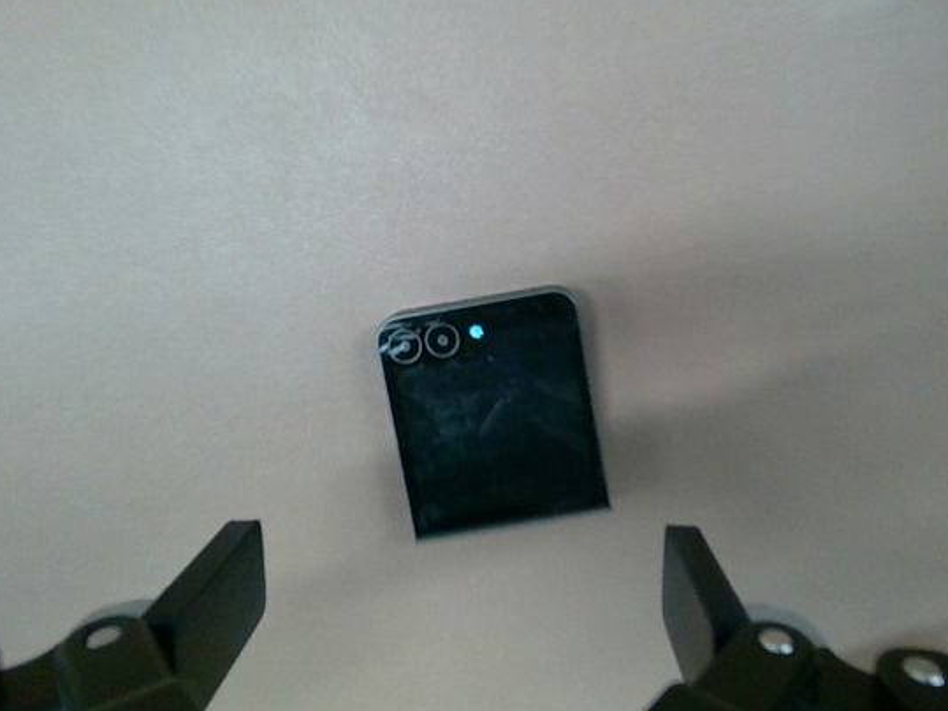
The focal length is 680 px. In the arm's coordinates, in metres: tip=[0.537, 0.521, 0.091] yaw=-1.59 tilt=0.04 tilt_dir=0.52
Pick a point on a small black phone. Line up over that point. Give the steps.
Small black phone: at (484, 372)
Spot straight below the gripper: (486, 443)
Gap right in the image ≈ 0.000 m
Gap up in the image ≈ 0.026 m
Image right, in the arm's axes = (cos(yaw), sin(yaw)) = (cos(-1.59), sin(-1.59)) = (-0.019, -1.000)
Image up, in the arm's axes = (-sin(yaw), cos(yaw)) = (1.000, -0.019)
Move = gap right · image right + gap up · image up = 0.000 · (-0.019, -1.000) + 0.026 · (1.000, -0.019) = (0.026, 0.000) m
Goal = tip + move = (0.537, 0.521) + (0.026, 0.000) = (0.563, 0.521) m
Distance to move = √(0.026² + 0.000²) = 0.026 m
Lined up to begin with (within 0.02 m)? 0.026 ≥ 0.02, so no
